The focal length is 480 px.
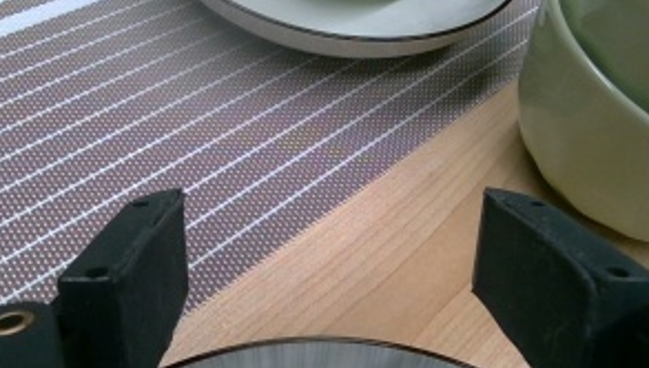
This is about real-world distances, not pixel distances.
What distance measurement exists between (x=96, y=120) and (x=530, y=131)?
164 mm

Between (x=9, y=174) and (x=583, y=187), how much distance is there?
0.198 metres

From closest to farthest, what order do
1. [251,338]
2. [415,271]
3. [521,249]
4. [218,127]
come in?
[521,249] → [251,338] → [415,271] → [218,127]

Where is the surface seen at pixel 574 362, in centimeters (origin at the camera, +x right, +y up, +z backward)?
(3.7, -2.7, -7.4)

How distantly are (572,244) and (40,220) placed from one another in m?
0.154

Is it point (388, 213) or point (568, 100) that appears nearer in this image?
point (568, 100)

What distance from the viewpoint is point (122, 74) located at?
0.646 feet

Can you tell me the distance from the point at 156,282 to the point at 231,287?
7.6 cm

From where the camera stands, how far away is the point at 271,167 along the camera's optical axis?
182 millimetres

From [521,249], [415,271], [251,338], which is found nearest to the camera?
[521,249]

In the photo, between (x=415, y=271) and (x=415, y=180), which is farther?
(x=415, y=180)

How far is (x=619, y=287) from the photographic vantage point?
69 mm

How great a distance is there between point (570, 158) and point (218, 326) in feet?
0.413

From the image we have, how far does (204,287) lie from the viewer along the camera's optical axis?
15.1 centimetres

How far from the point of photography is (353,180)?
0.607ft

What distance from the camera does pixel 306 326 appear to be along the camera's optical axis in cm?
15.0

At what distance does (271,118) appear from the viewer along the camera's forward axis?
19.6cm

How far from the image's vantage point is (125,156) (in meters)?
0.174

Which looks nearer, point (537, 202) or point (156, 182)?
point (537, 202)

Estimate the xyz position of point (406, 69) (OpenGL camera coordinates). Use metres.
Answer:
(0.037, 0.052, -0.226)

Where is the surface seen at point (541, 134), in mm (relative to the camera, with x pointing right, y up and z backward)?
(75, 17, -174)

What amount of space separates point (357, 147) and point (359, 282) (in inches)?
2.28

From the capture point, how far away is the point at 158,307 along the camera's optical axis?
0.080 meters
